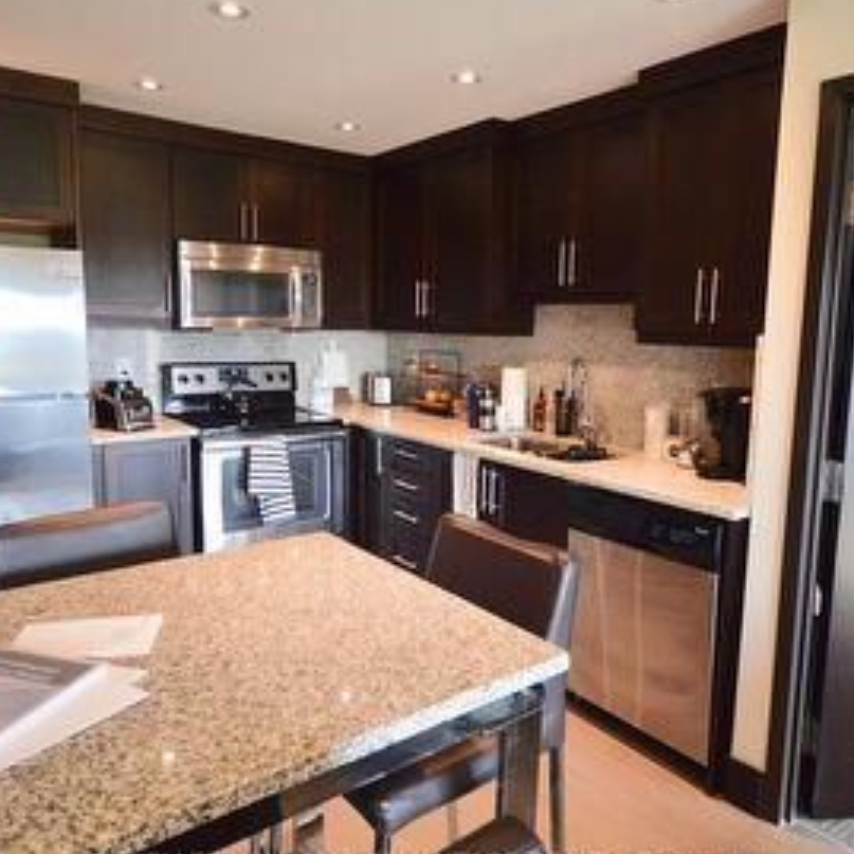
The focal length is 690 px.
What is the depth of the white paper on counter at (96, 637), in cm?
119.9
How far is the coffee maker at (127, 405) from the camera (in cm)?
320.3
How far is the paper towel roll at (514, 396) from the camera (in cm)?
337.3
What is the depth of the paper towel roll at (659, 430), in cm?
281.8
